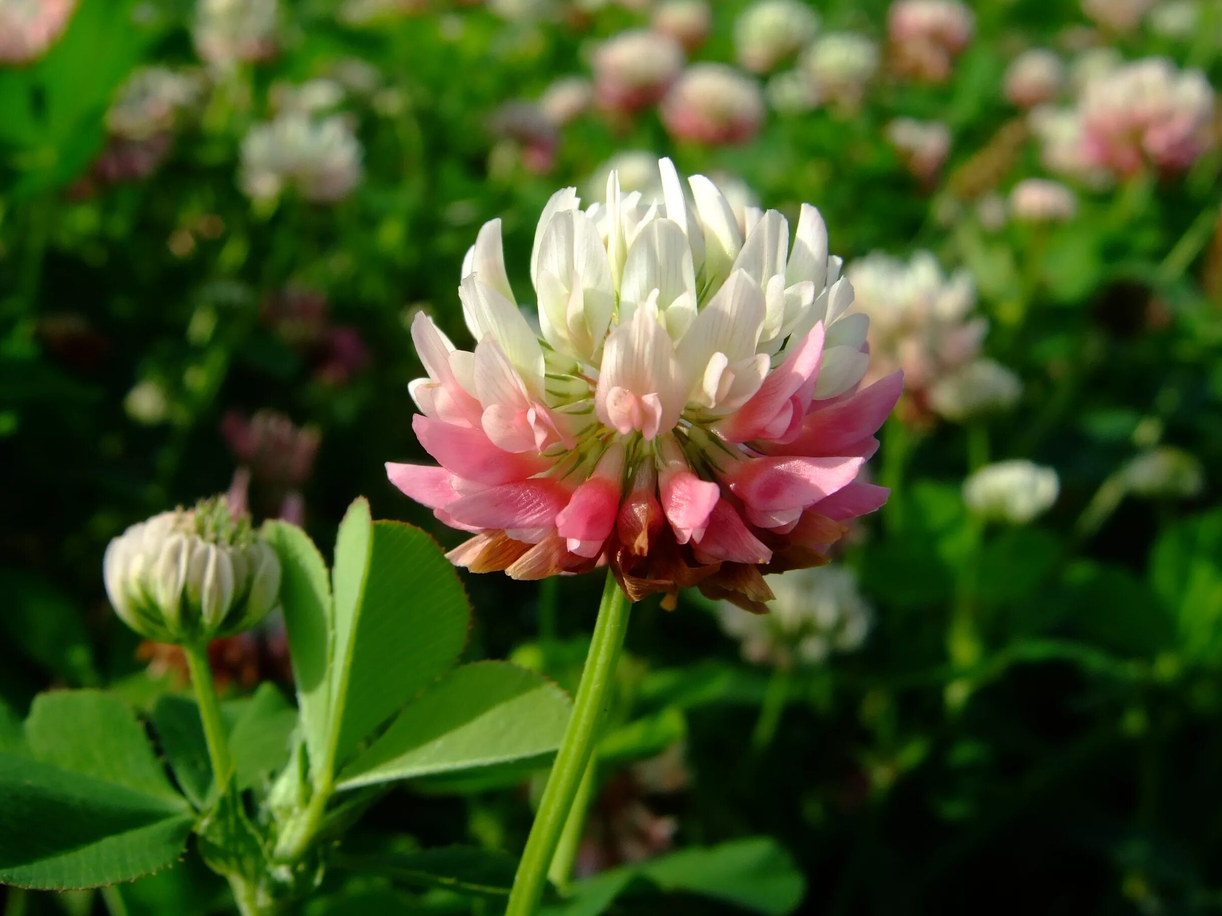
Tell me how wide the clover flower head at (653, 396) is. I need it in millimetres.
Answer:
23 mm
What's the 3D distance the clover flower head at (653, 396) to the green leaflet at (51, 795)?
A. 35 mm
B. 68 mm
Answer:
A.
